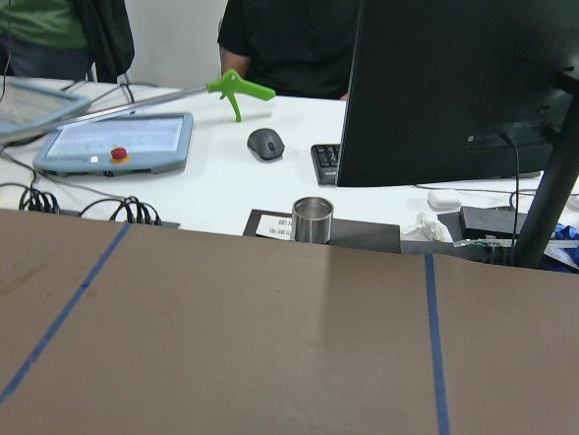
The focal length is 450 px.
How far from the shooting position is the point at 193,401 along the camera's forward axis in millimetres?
418

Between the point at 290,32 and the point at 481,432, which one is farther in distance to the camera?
the point at 290,32

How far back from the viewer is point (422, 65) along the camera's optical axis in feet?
1.72

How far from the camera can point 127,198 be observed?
717 millimetres

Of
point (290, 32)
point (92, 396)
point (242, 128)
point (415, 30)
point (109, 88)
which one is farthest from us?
point (290, 32)

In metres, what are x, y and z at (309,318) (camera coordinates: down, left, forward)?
(0.110, -0.021, 0.495)

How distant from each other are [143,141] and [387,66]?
0.59m

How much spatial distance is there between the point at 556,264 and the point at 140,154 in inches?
29.93

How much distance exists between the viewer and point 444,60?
0.52 metres

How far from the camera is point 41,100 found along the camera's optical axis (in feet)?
3.52

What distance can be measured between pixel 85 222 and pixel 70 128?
1.490ft

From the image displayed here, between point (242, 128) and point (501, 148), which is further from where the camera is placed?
point (242, 128)

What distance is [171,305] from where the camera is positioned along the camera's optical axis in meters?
0.50

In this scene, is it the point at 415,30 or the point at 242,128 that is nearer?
the point at 415,30

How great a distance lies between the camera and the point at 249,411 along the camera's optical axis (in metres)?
0.41

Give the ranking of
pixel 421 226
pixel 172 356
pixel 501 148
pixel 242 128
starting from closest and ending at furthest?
pixel 172 356
pixel 501 148
pixel 421 226
pixel 242 128

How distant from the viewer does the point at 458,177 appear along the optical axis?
0.65 m

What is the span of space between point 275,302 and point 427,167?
0.29 meters

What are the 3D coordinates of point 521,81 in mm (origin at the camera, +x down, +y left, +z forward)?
(-168, -286, 561)

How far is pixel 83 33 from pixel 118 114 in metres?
0.69

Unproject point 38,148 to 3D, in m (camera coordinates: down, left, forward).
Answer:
(-0.147, 0.533, 0.959)

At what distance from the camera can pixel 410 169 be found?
624mm

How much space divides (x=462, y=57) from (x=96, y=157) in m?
0.68
